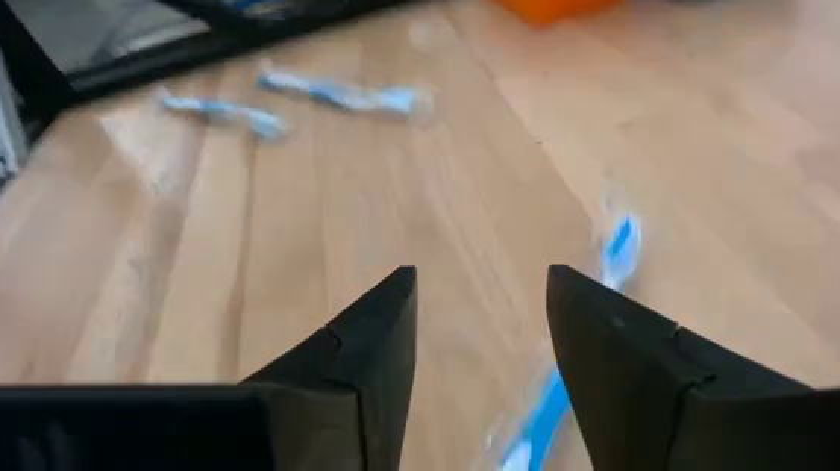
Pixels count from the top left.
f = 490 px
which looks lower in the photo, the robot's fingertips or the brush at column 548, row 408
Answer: The brush at column 548, row 408.
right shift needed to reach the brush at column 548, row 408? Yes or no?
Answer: Yes.
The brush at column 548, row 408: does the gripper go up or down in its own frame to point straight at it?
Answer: Down.
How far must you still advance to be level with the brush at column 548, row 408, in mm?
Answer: About 48 millimeters.
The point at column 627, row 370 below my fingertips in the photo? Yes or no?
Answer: Yes.
